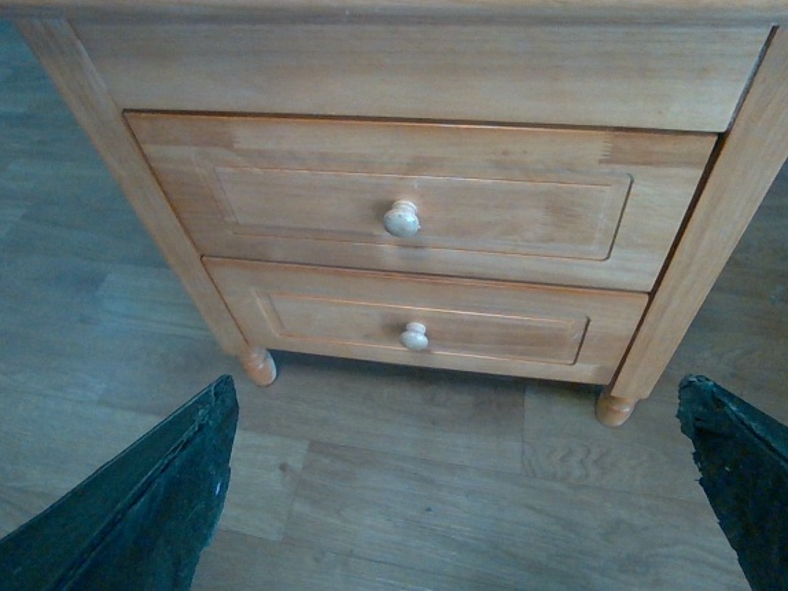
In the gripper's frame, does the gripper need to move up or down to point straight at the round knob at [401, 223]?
down
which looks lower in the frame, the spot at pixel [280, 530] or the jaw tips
the spot at pixel [280, 530]
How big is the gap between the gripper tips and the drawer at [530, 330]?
38.7 cm
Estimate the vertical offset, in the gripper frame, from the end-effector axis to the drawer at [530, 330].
down by 21.4 cm
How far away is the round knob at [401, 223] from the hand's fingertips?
27.3 cm
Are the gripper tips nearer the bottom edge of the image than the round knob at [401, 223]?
yes
